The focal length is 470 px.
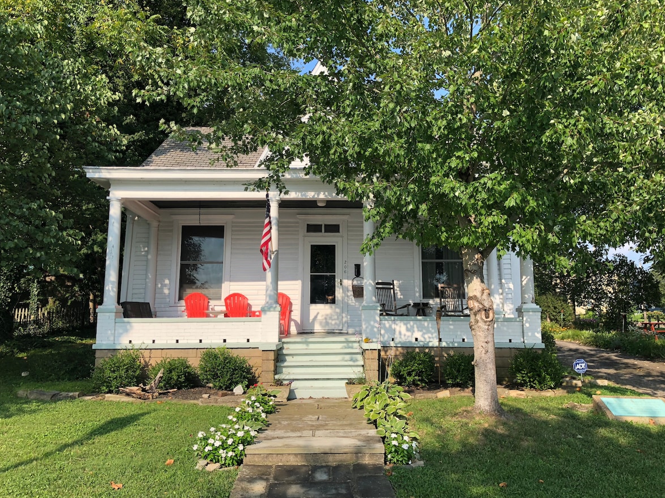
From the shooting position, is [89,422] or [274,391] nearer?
[89,422]

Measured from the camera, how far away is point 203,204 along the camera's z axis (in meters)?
10.7

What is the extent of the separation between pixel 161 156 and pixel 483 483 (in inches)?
384

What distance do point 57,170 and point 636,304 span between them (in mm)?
19375

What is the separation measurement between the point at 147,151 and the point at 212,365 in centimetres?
1137

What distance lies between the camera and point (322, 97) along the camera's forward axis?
6549mm

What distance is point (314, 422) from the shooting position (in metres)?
5.90

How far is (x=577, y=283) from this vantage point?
64.4 feet

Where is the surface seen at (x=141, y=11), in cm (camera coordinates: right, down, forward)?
(-662, -827, 1617)

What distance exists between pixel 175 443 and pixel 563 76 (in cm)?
584

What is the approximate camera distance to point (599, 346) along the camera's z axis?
1606 cm

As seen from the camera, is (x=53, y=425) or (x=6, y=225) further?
(x=6, y=225)

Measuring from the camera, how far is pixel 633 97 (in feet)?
17.3

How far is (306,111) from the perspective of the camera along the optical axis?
6.77m

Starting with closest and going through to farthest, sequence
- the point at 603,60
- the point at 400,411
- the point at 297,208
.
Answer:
the point at 603,60, the point at 400,411, the point at 297,208

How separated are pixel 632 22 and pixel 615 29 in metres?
0.48

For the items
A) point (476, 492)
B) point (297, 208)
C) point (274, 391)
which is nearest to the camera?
point (476, 492)

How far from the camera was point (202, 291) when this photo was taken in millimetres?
10884

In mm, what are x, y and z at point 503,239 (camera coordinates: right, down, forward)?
(2021, -115, 5558)

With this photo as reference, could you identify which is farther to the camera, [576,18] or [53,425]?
[53,425]

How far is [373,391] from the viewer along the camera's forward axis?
645 centimetres

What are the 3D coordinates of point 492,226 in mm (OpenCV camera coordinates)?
(1847, -257, 5420)

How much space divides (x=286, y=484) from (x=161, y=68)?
17.6 feet
